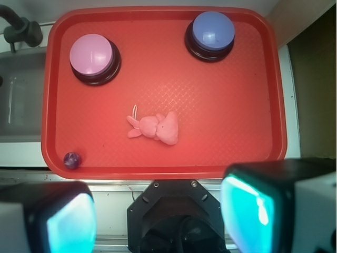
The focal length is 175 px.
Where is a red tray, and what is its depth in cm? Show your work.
Position in the image: (221, 132)
Endpoints: (43, 92), (282, 92)
Apparent span = 282 − 43 = 239 px
True span ≈ 40.5 cm
Depth = focal length × true span / apparent span = 175 × 40.5 / 239 = 29.7 cm
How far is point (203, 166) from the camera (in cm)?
28.6
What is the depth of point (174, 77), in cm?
29.9
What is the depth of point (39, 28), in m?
0.30
